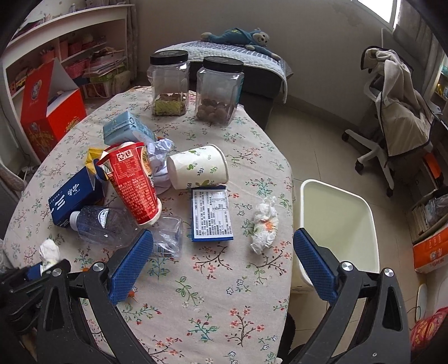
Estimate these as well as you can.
The cream bin seen at (336, 224): which way does the blue card seen at (211, 214) have to move to get there, right or left?
Answer:
right
Considering the gripper fingers open to 10 centimeters, is the paper cup seen at (199, 167) too wide to fit between them?
Answer:
no
Is the paper cup seen at (199, 167) sitting left or right of the cream bin seen at (336, 224) in the photo?
Answer:
left
With respect to the blue card seen at (211, 214), where is the cream bin seen at (336, 224) in depth from the camera: farther or closer?
Answer:
farther
On the screen, which way vertically is the cream bin seen at (336, 224) from the paper cup seen at (199, 167)? Up or down?
Answer:
down
